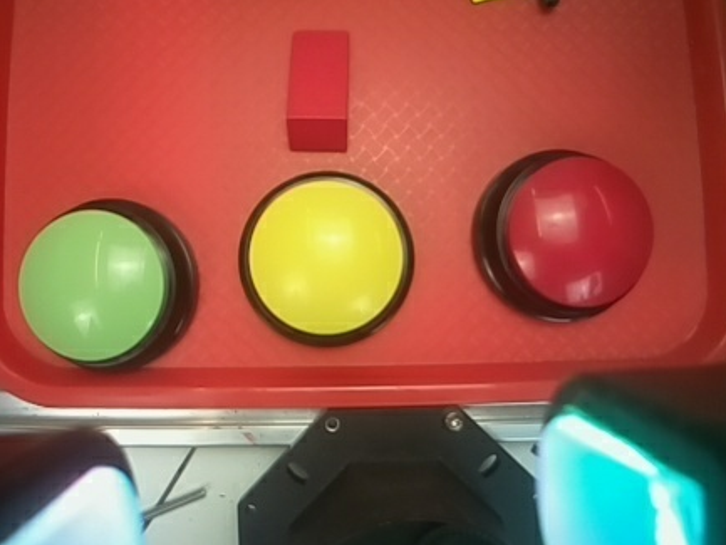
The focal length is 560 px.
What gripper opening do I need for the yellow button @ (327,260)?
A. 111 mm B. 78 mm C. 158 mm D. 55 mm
B.
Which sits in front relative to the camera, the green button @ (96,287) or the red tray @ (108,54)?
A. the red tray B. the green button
B.
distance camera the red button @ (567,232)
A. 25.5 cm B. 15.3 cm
A.
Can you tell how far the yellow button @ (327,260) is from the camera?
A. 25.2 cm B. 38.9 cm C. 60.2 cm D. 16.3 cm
A.
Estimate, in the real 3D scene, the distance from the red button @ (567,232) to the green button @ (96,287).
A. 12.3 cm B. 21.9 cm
B.
